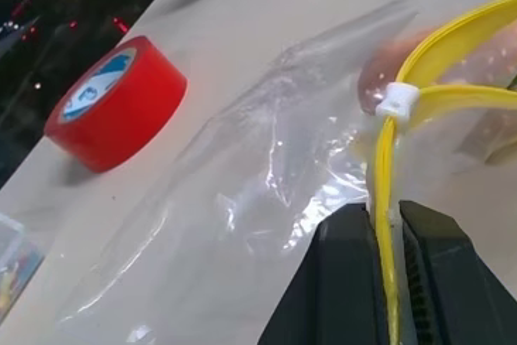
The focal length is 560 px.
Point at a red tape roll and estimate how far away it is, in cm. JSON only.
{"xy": [130, 94], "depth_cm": 39.7}
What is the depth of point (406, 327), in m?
0.075
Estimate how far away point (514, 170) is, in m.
0.187
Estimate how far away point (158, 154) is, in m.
0.386
